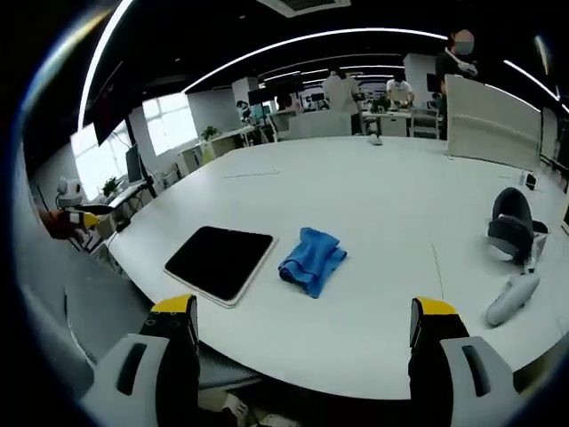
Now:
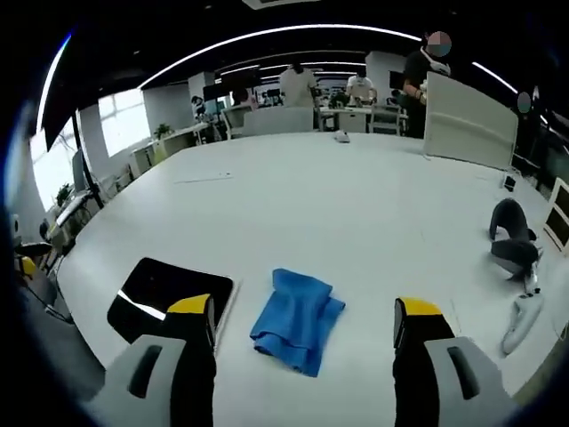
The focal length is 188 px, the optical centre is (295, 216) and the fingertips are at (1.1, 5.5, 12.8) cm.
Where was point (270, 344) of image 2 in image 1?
[290, 266]
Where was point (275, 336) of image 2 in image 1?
[294, 262]
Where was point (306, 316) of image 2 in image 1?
[317, 255]
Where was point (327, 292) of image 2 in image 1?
[335, 243]
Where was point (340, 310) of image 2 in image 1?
[342, 256]
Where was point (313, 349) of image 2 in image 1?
[318, 276]
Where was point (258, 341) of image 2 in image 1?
[282, 266]
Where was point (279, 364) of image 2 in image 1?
[295, 288]
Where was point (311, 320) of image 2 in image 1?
[320, 258]
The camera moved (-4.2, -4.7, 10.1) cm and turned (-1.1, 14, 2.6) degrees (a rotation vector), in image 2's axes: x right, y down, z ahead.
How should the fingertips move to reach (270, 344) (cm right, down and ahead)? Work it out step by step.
Match in image 1: (290, 266)
Lens distortion: too large to triangulate
Depth: about 13.7 cm
Right of the camera: about -2.2 cm
Down from the camera: about 11.3 cm
From the fingertips = (right, down, depth) - fingertips = (-2.2, 11.3, 13.7) - (1.1, 5.5, 12.8) = (-3.3, 5.8, 0.9) cm
Is that point where the fingertips would close? no
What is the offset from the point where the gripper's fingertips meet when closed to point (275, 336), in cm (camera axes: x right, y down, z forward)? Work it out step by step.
Match in image 1: (294, 262)
Lens distortion: too large to triangulate
Depth: about 14.4 cm
Right of the camera: about -1.8 cm
Down from the camera: about 10.9 cm
From the fingertips = (right, down, depth) - fingertips = (-1.8, 10.9, 14.4) - (1.1, 5.5, 12.8) = (-2.9, 5.4, 1.6) cm
Is that point where the fingertips would close? no
